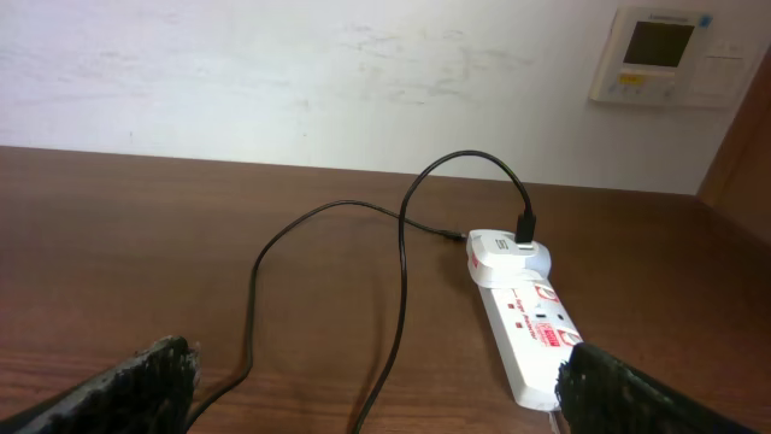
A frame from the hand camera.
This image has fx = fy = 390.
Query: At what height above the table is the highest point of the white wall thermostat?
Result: Approx. 0.254m.
